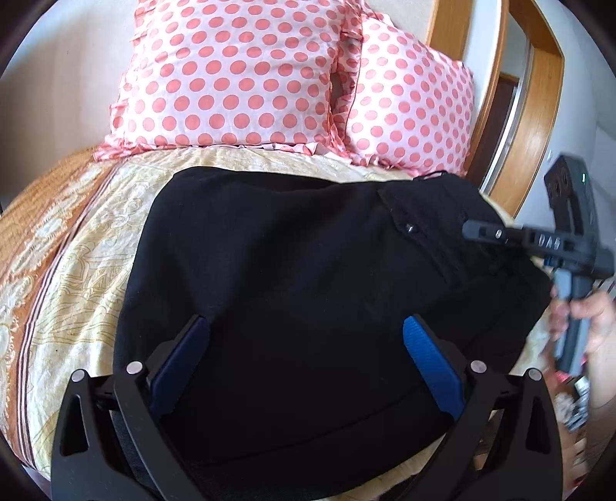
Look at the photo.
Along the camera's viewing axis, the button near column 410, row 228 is 19.6 centimetres out.
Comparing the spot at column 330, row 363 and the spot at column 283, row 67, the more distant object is the spot at column 283, row 67.
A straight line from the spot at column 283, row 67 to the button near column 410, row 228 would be 37.3 centimetres long.
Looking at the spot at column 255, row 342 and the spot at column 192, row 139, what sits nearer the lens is the spot at column 255, row 342.
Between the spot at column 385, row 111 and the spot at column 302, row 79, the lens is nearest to the spot at column 302, row 79.
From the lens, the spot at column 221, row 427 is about 7.7 centimetres away.
